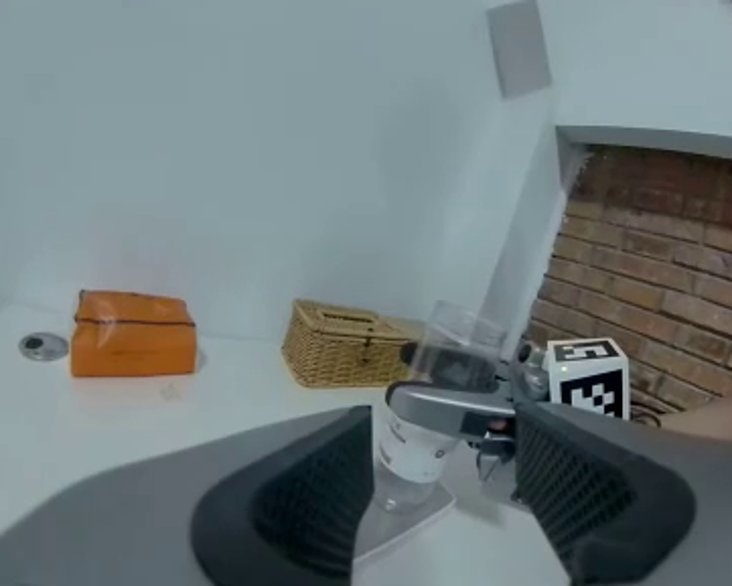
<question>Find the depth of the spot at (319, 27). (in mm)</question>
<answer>424 mm.</answer>
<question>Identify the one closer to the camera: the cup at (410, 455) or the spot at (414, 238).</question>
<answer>The cup at (410, 455).</answer>
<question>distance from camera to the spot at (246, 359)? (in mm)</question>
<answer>501 mm.</answer>
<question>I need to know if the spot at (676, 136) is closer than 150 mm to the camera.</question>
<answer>No.</answer>
